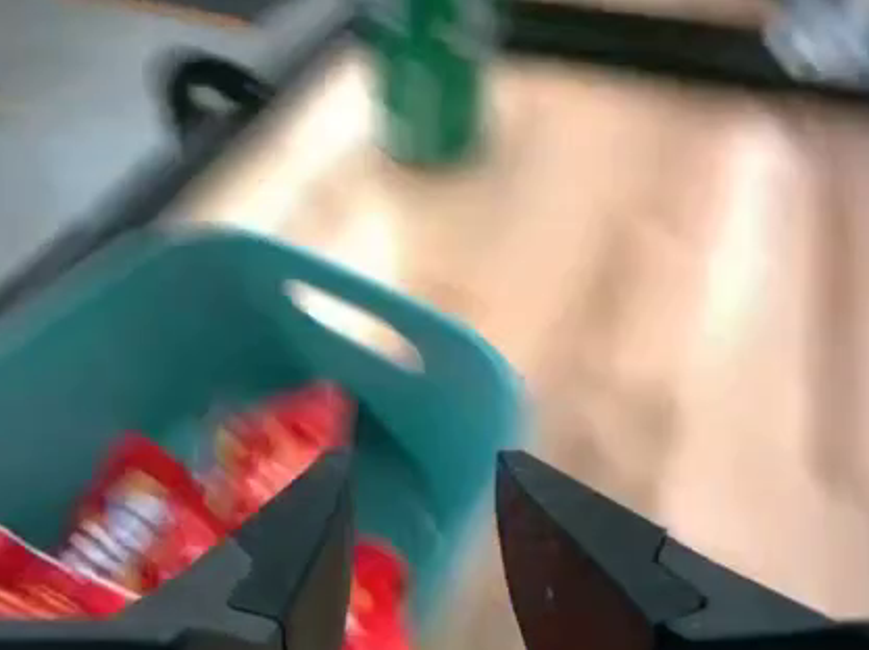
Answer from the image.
[request] Suppose I mirror this picture across its horizontal axis. Would the teal bin seen at <165, 334> then appear on the left or right?
[reply] Left.
[request] Is the claim 'the teal bin seen at <165, 334> is not on the left side of the photo' correct?
[reply] No.
